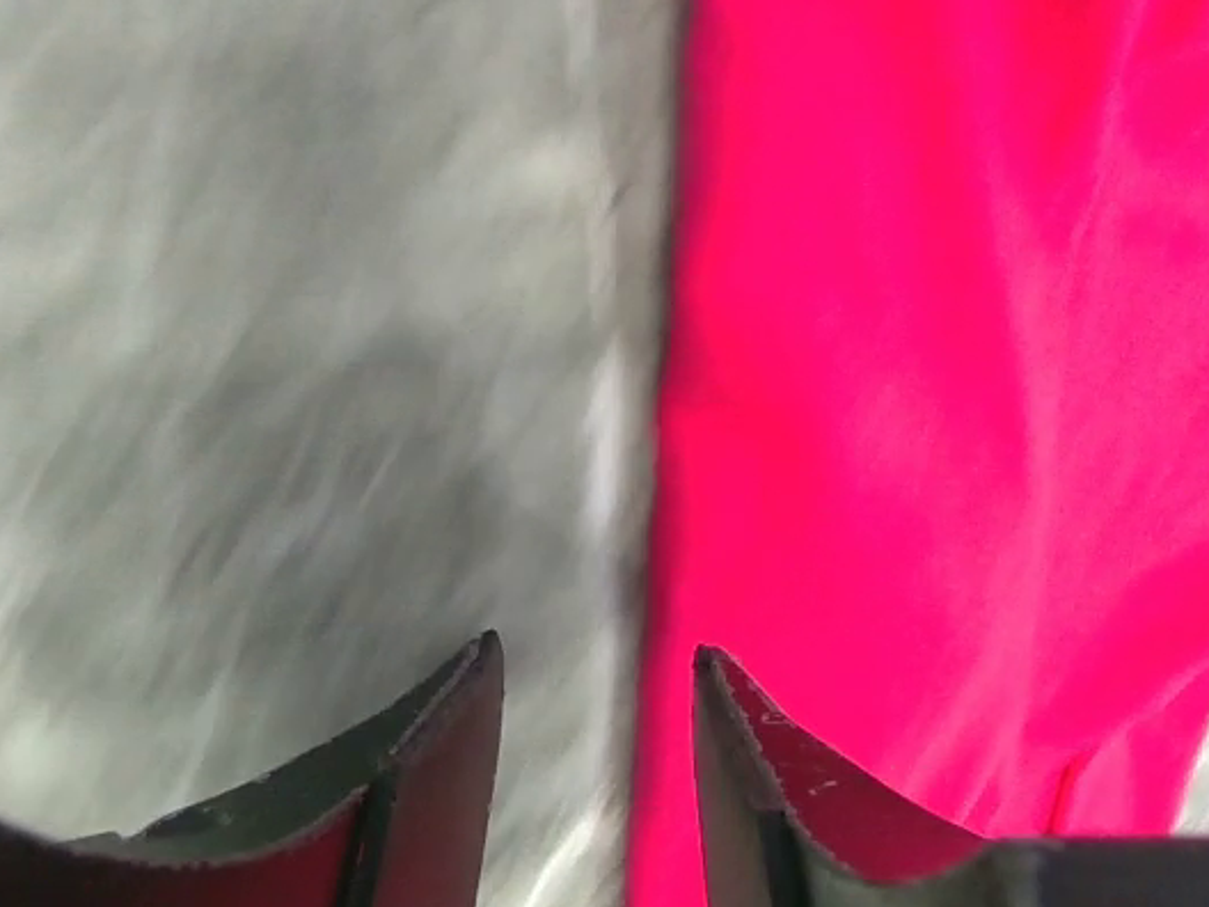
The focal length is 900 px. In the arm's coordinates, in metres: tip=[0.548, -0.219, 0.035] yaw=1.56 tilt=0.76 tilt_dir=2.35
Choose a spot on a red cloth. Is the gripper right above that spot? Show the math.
Red cloth: pixel (1024, 257)
Going straight down, the gripper lands at: (554, 630)
Offset right in the picture ≈ 0.101 m
Offset up in the picture ≈ 0.062 m
Picture right, in the arm's axes = (cos(yaw), sin(yaw)) = (cos(1.56), sin(1.56)) = (0.011, 1.000)
Picture up, in the arm's axes = (-sin(yaw), cos(yaw)) = (-1.000, 0.011)
Move = offset right · picture right + offset up · picture up = 0.101 · (0.011, 1.000) + 0.062 · (-1.000, 0.011) = (-0.061, 0.102) m
Target = tip + move = (0.548, -0.219) + (-0.061, 0.102) = (0.487, -0.117) m
Length of the move = √((-0.061)² + 0.102²) = 0.119 m
Lined up (within 0.02 m)? 0.119 ≥ 0.02, so no
